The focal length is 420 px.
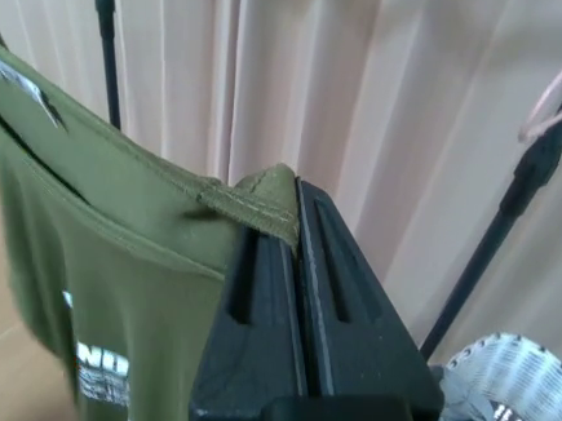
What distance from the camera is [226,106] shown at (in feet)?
3.239

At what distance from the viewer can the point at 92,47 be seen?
3.591ft

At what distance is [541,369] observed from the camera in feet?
2.229

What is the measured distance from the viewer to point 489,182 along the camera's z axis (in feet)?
2.591

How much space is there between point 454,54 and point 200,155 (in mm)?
664

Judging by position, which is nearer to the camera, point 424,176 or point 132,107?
point 424,176

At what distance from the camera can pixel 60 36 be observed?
3.685 ft

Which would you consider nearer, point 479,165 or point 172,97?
point 479,165

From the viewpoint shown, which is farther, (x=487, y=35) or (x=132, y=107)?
(x=132, y=107)

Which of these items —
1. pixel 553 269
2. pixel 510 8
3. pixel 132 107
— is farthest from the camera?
pixel 132 107

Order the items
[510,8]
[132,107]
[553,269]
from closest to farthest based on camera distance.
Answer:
1. [510,8]
2. [553,269]
3. [132,107]

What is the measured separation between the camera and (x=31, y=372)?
99.4 cm

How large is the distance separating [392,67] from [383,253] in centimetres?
42.6

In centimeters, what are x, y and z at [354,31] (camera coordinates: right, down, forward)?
(12.9, -31.4, 74.3)

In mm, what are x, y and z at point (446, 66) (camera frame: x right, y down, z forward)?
(274, -239, 710)

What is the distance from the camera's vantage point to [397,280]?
102.3 centimetres

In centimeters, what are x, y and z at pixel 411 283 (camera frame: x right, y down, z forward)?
(30.8, 17.3, 100.8)

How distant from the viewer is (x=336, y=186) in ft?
3.144

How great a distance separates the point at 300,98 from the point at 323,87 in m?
0.063

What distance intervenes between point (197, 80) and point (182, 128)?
0.465 feet

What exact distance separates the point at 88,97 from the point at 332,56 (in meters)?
0.803

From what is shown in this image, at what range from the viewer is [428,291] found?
39.31 inches

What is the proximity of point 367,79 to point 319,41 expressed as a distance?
11.3 centimetres
